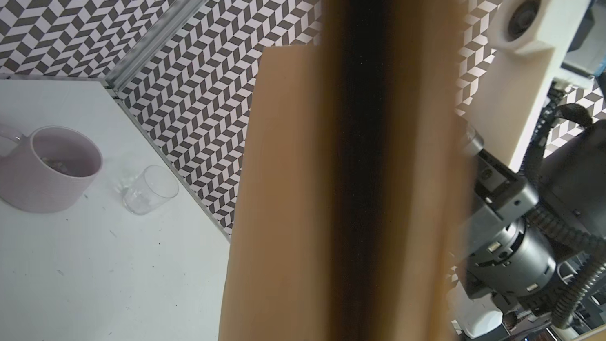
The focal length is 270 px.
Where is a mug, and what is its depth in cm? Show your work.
Position in the image: (36, 185)
Endpoints: (32, 211), (35, 130)
Span in the image = √((35 − 32)² + (211 − 130)²) = 81 px
Actual span ≈ 11.1 cm
Distance = focal length × actual span ÷ span in the image = 270 × 11.1 ÷ 81 = 37.0 cm
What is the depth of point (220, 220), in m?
0.774
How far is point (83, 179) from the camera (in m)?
0.404
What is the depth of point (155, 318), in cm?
46.8
